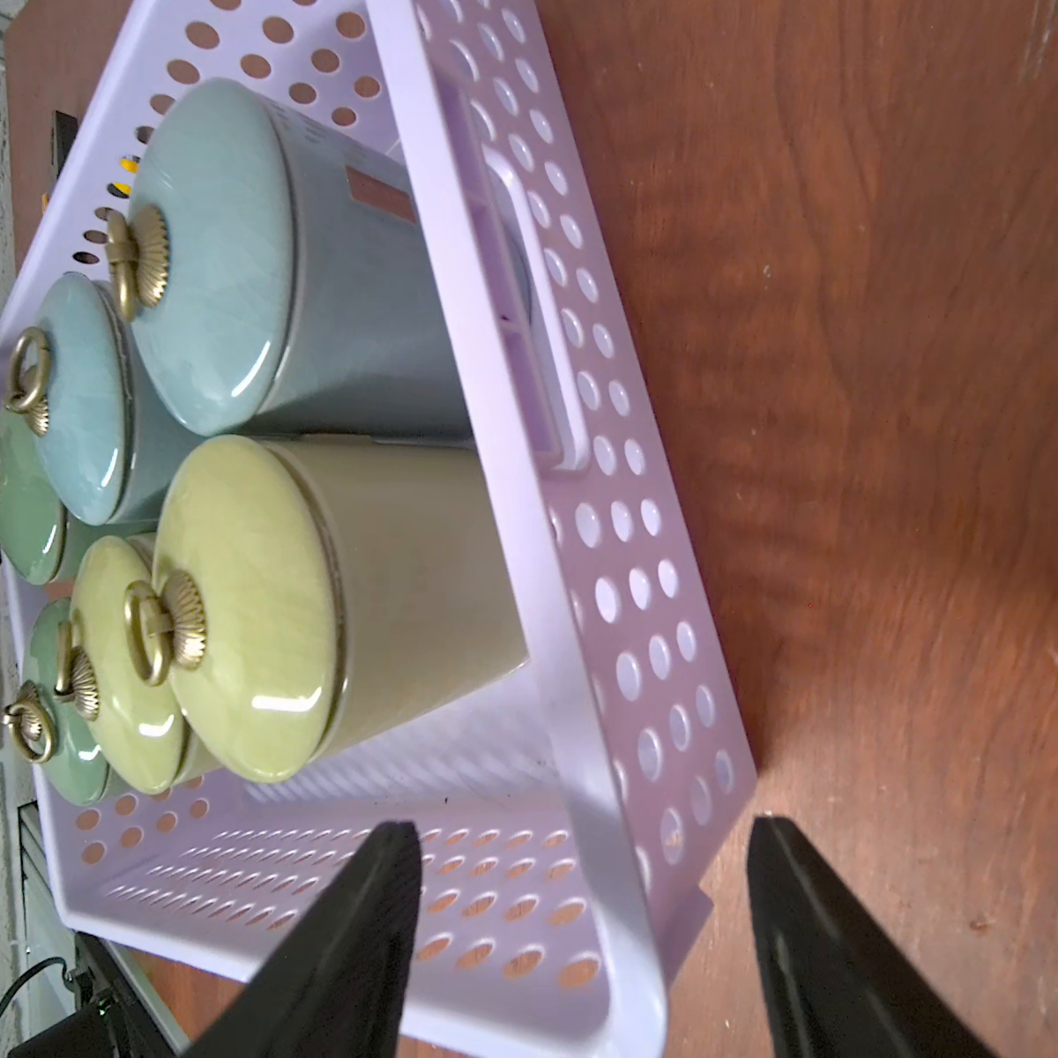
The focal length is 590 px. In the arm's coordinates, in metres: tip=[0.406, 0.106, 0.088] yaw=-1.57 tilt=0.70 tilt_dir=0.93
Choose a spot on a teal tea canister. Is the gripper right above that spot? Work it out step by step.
Teal tea canister: pixel (54, 740)
Going straight down, the gripper lands at: (607, 848)
Offset right in the image ≈ -0.232 m
Offset up in the image ≈ -0.034 m (measured in the arm's xy plane; from this camera angle, the point appears above the landing spot)
Image right, in the arm's axes = (cos(yaw), sin(yaw)) = (cos(-1.57), sin(-1.57)) = (0.001, -1.000)
Image up, in the arm's axes = (-sin(yaw), cos(yaw)) = (1.000, 0.001)
Move = offset right × image right + offset up × image up = -0.232 × (0.001, -1.000) + (-0.034) × (1.000, 0.001) = (-0.034, 0.232) m
Target = tip + move = (0.406, 0.106) + (-0.034, 0.232) = (0.372, 0.338) m
Distance to move = √((-0.034)² + 0.232²) = 0.234 m
Lined up (within 0.02 m)? 0.234 ≥ 0.02, so no
